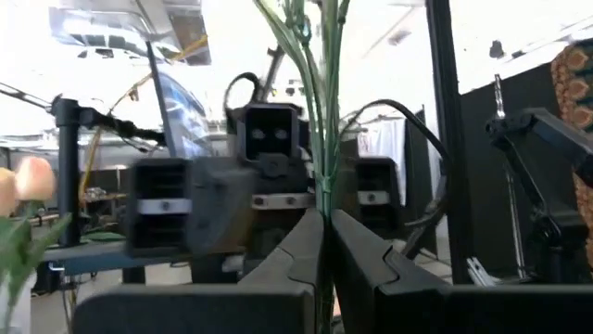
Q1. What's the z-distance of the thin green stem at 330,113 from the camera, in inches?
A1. Roughly 4.4 in.

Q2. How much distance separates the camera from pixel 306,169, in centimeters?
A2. I'd estimate 22.1 cm.

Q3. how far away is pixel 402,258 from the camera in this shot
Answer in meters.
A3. Around 0.069 m.

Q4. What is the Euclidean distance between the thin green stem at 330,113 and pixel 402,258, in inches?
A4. 2.4 in

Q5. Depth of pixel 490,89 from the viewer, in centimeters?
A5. About 241.4 cm from the camera.

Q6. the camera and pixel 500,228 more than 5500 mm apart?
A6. Nope.

